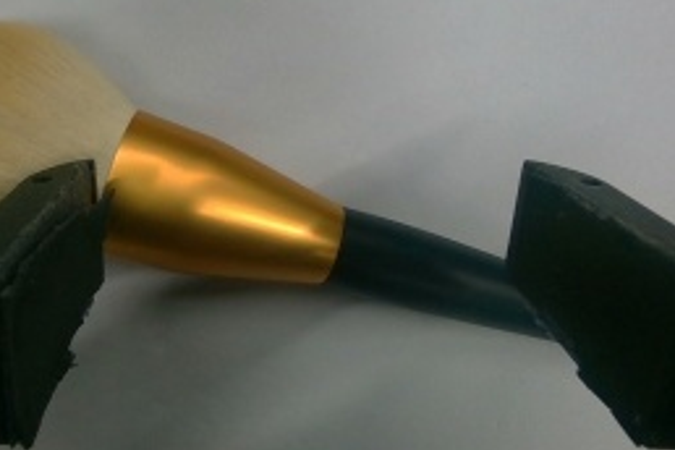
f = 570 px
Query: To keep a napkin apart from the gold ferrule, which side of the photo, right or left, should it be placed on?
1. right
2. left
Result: 1
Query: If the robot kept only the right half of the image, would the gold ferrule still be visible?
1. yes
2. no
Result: 2
